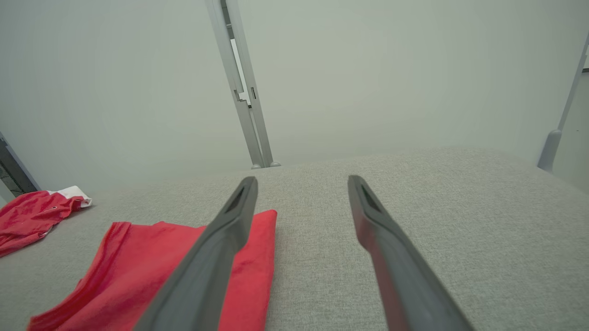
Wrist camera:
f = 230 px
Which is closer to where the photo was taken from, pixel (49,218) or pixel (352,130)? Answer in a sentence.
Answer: Pixel (49,218) sits closer.
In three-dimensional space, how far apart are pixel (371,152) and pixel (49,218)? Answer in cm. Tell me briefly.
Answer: About 82.7 centimetres, straight-line.
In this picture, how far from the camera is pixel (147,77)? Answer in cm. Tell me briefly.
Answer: 70.5 centimetres from the camera.
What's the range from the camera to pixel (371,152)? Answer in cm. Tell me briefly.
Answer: Maybe 76.9 centimetres.
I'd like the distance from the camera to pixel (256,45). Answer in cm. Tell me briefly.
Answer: Close to 64.8 centimetres.
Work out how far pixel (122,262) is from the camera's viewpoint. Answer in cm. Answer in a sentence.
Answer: It's about 22.8 centimetres away.
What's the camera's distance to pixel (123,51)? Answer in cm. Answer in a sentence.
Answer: Its depth is about 67.4 centimetres.
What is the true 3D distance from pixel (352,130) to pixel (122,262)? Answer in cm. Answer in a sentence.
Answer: They're about 66.6 centimetres apart.
